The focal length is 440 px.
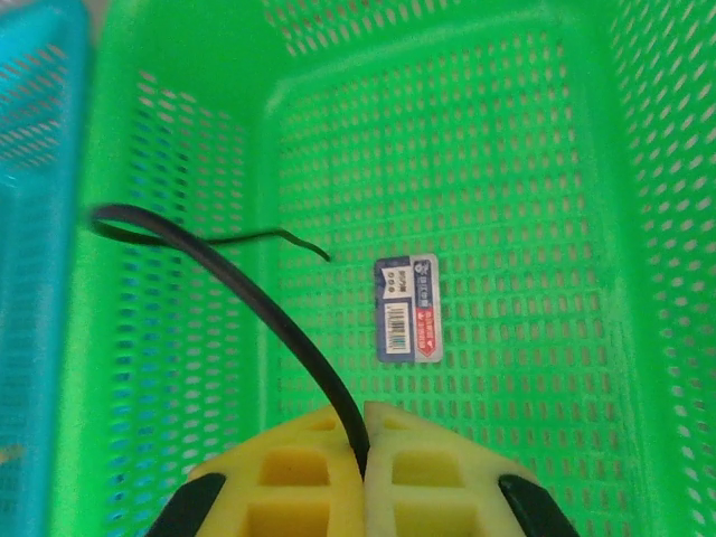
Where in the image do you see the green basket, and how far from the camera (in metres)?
(196, 168), 0.247 metres

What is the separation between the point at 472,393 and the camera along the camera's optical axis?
0.209 metres

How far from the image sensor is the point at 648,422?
0.173 m

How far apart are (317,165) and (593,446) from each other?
0.666ft

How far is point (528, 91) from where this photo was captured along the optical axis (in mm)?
221

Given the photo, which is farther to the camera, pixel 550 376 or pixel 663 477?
pixel 550 376

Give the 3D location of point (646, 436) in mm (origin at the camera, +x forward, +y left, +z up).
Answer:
(173, -115, -67)

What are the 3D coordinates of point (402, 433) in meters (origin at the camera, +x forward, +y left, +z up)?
(0.076, -0.008, -0.029)

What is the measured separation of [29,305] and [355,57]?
1.044 ft

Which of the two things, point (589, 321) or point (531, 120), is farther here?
point (531, 120)

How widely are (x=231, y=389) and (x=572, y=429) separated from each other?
173 millimetres

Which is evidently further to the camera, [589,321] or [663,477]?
[589,321]

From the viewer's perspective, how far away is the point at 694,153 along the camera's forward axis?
14.4cm

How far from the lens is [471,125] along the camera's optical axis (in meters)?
0.231

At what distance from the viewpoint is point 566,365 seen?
194mm

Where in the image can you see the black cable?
(258,303)

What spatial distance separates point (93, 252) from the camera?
0.641 feet

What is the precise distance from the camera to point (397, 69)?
0.253 meters

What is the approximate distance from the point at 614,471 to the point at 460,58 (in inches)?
8.38
